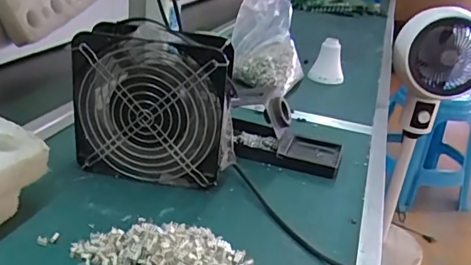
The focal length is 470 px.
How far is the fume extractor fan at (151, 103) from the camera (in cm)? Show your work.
Endpoints: (151, 20), (151, 182)
Actual size ≈ 16.5 cm
Apparent size = 182 − 20 = 162 px
Depth = focal length × actual size / apparent size = 470 × 16.5 / 162 = 47.9 cm
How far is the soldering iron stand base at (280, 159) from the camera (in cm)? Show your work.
Endpoints: (234, 135), (339, 161)
Actual size ≈ 13.3 cm
Apparent size = √((339 − 234)² + (161 − 135)²) = 108 px
Depth = focal length × actual size / apparent size = 470 × 13.3 / 108 = 57.9 cm
